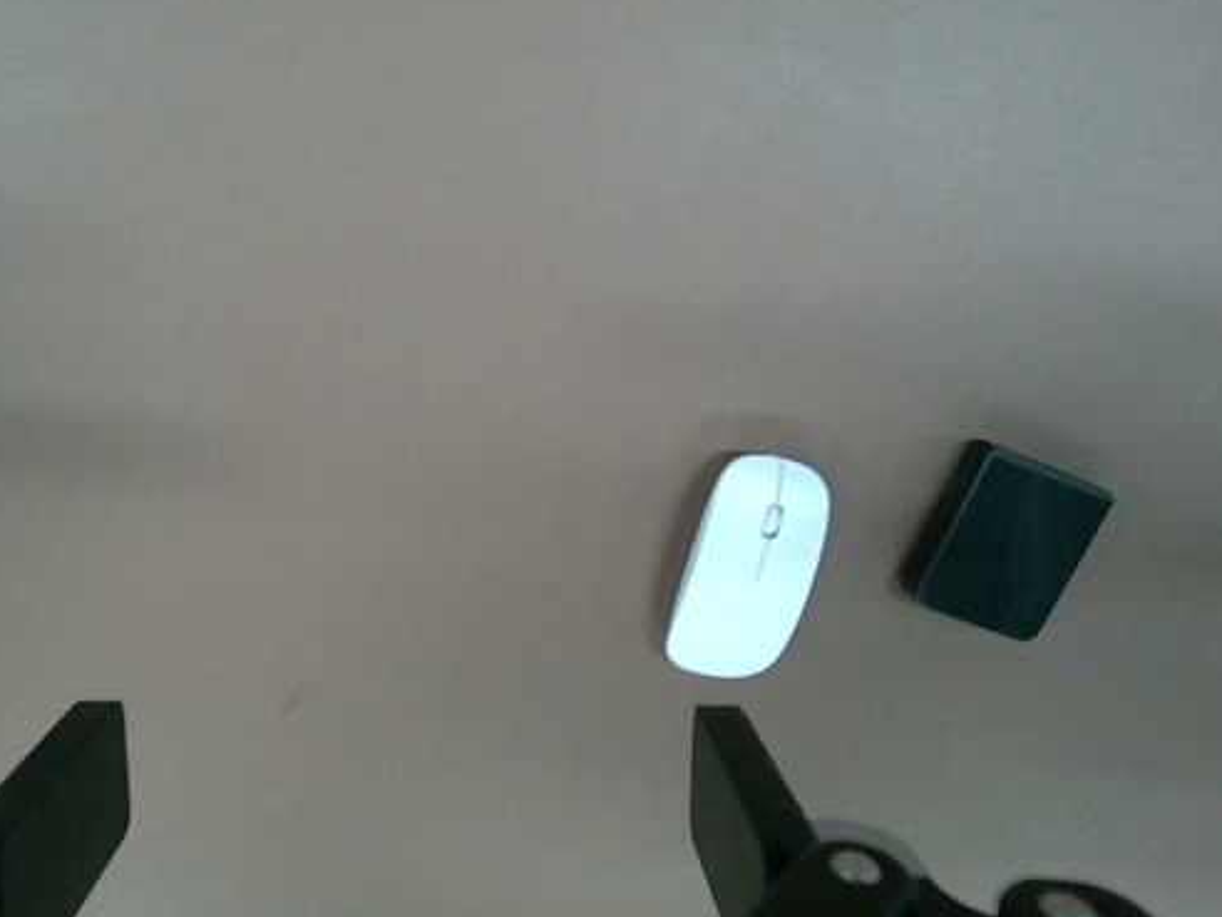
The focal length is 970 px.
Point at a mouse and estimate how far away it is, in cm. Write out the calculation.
Pixel: (753, 560)
Endpoints: (717, 676), (786, 458)
Size in pixels = sqrt((786 - 717)^2 + (676 - 458)^2) = 229 px
Real size: about 11.1 cm
Depth = focal length * real size / size in pixels = 970 * 11.1 / 229 = 47.0 cm
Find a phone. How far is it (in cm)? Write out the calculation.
Pixel: (1009, 535)
Endpoints: (964, 620), (1042, 464)
Size in pixels = sqrt((1042 - 964)^2 + (620 - 464)^2) = 174 px
Real size: about 8.3 cm
Depth = focal length * real size / size in pixels = 970 * 8.3 / 174 = 46.3 cm
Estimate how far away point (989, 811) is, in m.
0.51
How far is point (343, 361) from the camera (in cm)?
42.4
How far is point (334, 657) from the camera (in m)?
0.46
